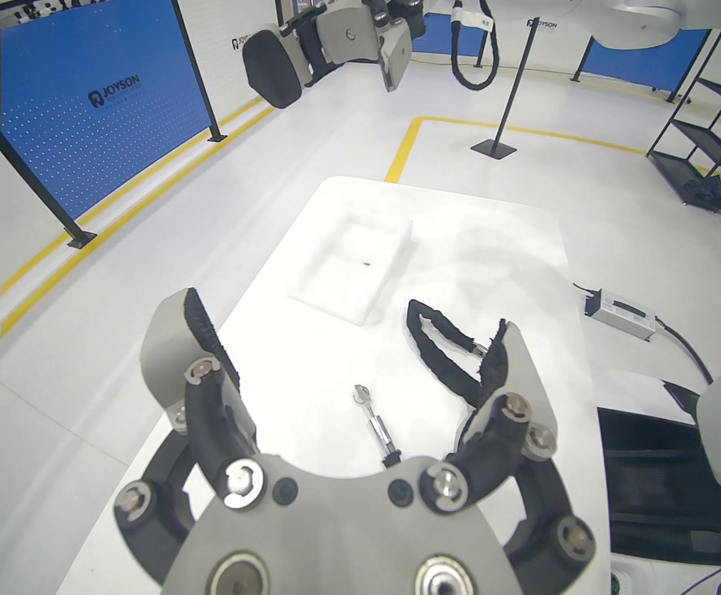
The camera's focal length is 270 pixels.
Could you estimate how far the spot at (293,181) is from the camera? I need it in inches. Approximately 77.1 in.
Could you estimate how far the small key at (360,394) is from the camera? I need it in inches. Approximately 15.3 in.
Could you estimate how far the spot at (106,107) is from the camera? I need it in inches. Approximately 60.8 in.
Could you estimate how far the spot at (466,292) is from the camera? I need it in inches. Approximately 19.7 in.
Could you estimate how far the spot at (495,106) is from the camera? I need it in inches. Approximately 108.6 in.
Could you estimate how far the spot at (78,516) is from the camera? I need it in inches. Approximately 29.7 in.
